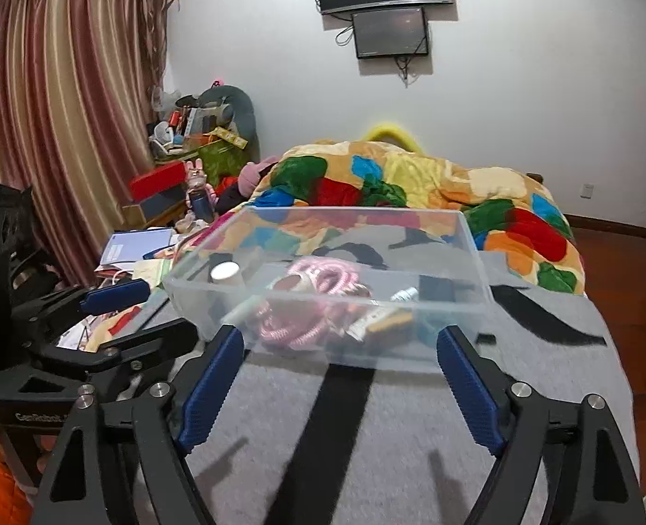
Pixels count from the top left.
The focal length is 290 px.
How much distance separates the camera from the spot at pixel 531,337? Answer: About 20.8 centimeters.
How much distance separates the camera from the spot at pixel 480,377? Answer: About 7.5 centimeters.
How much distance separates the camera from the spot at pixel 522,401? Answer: About 6.1 centimeters.
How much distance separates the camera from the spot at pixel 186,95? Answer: About 179.8 centimeters.
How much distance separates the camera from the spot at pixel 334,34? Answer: About 129.0 centimeters.
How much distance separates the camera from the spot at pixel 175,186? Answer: About 119.5 centimeters.
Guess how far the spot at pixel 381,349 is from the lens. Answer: About 20.3 centimeters.
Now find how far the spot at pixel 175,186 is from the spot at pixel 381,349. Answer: About 129.8 centimeters.
